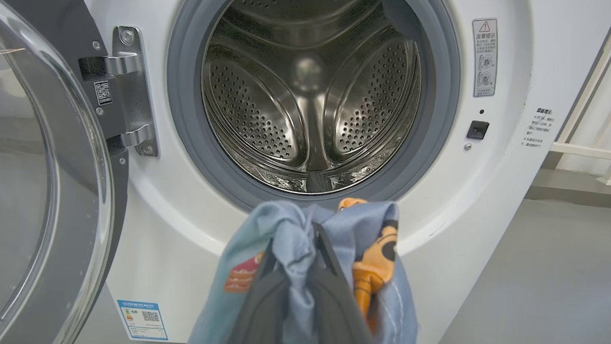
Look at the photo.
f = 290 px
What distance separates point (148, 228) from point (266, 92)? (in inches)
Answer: About 13.9 in.
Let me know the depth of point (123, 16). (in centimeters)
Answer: Close to 26.7 cm.
